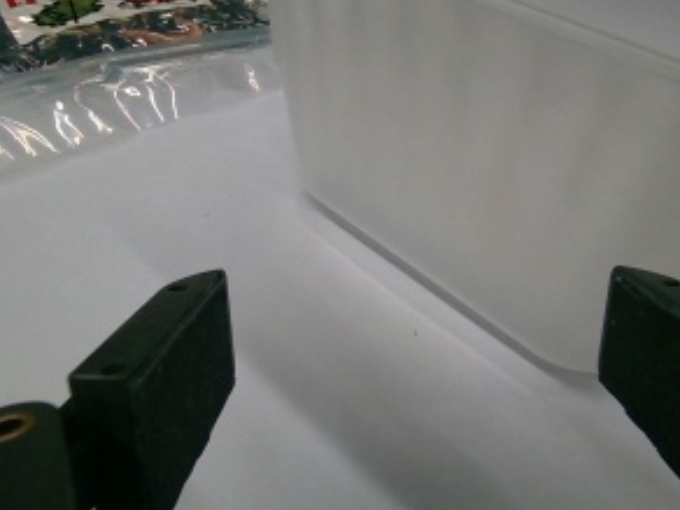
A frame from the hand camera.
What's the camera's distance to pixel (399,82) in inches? approx. 4.6 in
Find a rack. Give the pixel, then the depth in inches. rack not found
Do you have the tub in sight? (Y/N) Y
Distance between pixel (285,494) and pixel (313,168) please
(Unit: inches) approx. 4.0 in
